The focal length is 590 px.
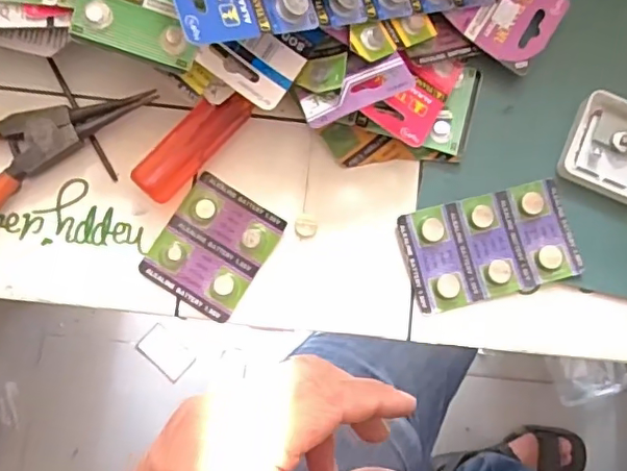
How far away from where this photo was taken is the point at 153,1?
25.1 cm

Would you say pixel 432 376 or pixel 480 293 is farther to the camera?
pixel 432 376

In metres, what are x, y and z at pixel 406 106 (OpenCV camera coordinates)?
(0.045, -0.062, 0.282)

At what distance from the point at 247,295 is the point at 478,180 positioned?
128mm

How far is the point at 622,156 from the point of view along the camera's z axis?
11.78 inches

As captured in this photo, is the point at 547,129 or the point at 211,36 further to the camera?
the point at 547,129

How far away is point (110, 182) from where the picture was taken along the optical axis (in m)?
0.29

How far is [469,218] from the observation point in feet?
0.96

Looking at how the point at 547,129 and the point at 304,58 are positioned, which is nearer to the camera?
the point at 304,58

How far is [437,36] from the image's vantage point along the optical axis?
292mm

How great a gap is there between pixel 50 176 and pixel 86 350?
76.7 centimetres

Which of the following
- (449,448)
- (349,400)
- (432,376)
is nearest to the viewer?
(349,400)

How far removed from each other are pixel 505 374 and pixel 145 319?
605mm

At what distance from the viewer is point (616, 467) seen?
99.1 cm

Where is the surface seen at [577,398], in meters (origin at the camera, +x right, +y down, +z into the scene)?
(0.440, 0.272, 0.983)

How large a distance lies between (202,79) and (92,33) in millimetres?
48

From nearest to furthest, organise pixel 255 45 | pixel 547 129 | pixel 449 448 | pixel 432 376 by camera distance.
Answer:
pixel 255 45, pixel 547 129, pixel 432 376, pixel 449 448

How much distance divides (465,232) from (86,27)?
0.640ft

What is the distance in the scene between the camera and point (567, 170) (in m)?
0.30

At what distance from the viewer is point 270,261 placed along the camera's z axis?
11.27 inches

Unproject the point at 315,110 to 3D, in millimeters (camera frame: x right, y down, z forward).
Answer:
(1, -56, 266)

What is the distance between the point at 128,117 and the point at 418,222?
0.15 metres

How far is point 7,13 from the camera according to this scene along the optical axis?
0.26 meters
